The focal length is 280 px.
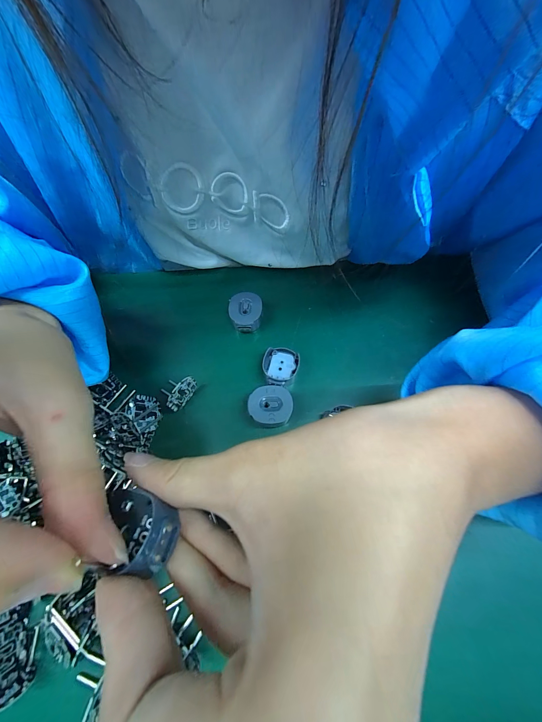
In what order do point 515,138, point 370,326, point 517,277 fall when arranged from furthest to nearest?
point 370,326
point 517,277
point 515,138

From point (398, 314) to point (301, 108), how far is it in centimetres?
15.1

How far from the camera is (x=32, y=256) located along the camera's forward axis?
134mm

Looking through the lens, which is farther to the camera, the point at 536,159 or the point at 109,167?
the point at 109,167

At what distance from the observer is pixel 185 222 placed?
19.6cm

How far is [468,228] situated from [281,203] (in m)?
0.122

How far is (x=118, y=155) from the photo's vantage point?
0.161 meters

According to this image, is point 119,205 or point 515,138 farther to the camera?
point 119,205

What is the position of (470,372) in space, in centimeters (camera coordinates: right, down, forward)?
(7.5, 0.4, 10.6)

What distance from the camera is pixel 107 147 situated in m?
0.156

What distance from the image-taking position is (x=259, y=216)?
18.9 centimetres

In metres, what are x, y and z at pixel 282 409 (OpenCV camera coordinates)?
(0.007, 0.030, 0.177)

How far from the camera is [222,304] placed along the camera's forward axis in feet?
0.756

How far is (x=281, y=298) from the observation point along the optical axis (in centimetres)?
22.8

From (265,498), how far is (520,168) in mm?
189

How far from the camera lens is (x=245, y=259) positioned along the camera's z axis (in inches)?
9.02

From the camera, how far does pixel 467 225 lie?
0.589 ft

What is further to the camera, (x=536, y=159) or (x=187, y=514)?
(x=536, y=159)

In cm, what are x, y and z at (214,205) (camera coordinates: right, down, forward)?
(-3.8, -10.5, 19.2)

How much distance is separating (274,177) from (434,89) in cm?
8.1

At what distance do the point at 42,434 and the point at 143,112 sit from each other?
160 mm

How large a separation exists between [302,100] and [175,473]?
152 mm

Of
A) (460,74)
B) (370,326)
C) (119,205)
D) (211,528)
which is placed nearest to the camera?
(460,74)
